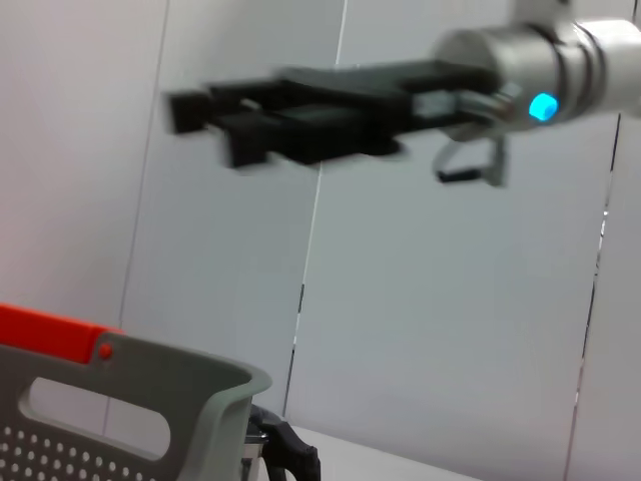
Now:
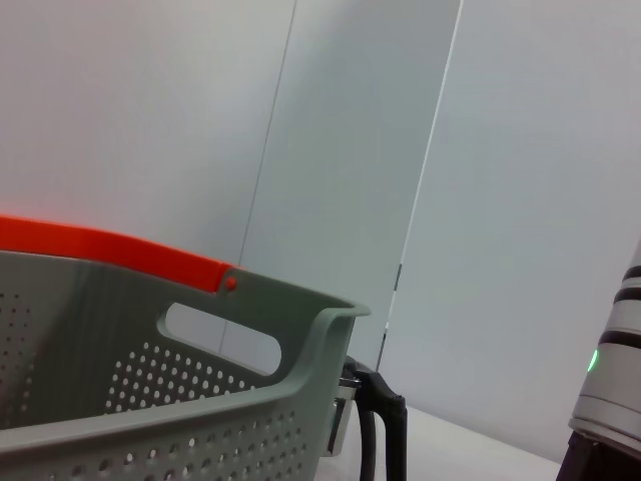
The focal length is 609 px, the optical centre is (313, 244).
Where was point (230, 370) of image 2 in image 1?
[111, 455]
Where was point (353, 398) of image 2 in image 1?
[260, 455]
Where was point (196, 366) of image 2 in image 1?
[70, 452]
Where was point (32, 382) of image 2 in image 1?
out of view
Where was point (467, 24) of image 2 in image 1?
[352, 35]
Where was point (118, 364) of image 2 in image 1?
out of view
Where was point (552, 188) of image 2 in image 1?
[446, 199]
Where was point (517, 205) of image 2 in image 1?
[414, 218]
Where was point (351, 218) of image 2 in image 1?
[247, 244]
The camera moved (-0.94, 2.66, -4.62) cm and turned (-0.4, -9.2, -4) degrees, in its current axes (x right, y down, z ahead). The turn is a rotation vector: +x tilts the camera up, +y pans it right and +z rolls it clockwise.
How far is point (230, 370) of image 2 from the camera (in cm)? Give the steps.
In image 1: (111, 455)
Lens distortion: small
Without the rotation = (111, 455) rotated by (0.4, 9.2, 4) degrees = (202, 431)
Disparity in y = 431 - 370 = 61 px
Pixels from centre = 431 - 244 = 187 px
Depth = (focal length * move down - pixels from centre * move ahead) / disparity = (609 * 2.66 - 187 * (-4.62)) / 61 = (1619.94 - (-863.94)) / 61 = 2483.88 / 61 = 40.7 cm
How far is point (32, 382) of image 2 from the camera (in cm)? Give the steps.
In image 1: out of view, so can't triangulate
Depth ≈ 44.5 cm
